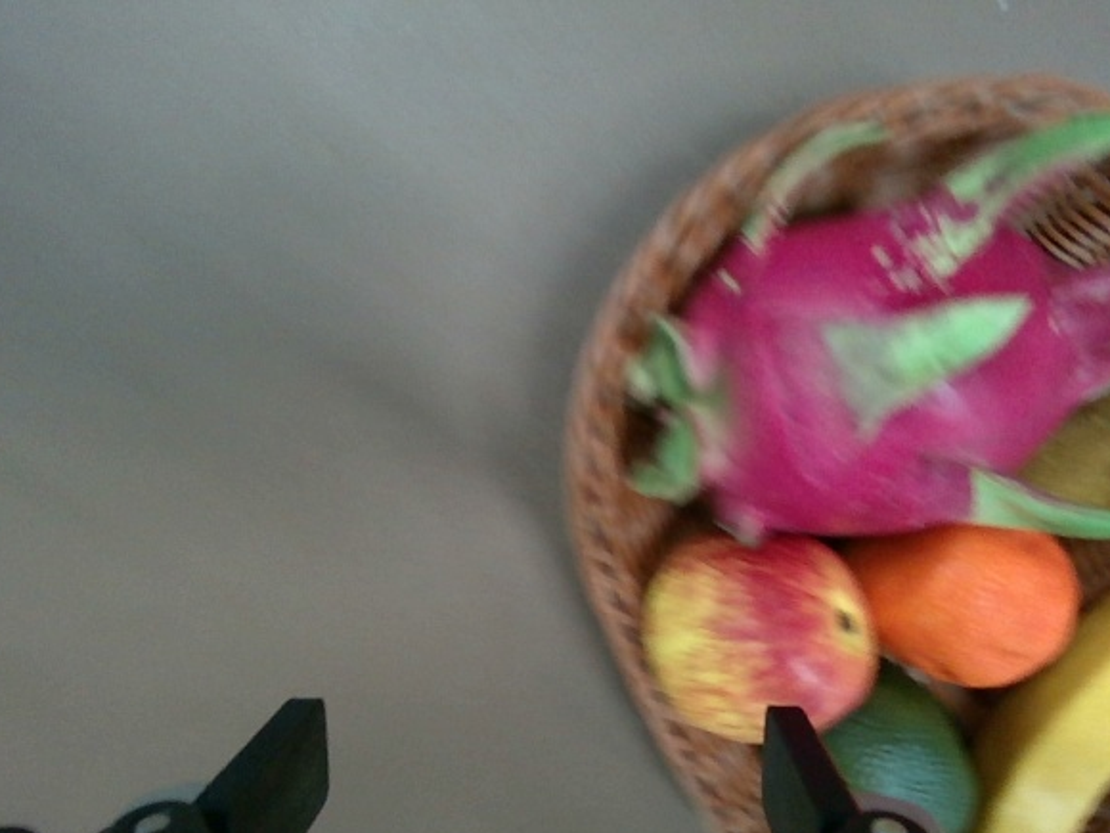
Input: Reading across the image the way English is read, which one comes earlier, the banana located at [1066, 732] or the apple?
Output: the apple
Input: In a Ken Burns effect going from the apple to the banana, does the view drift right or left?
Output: right
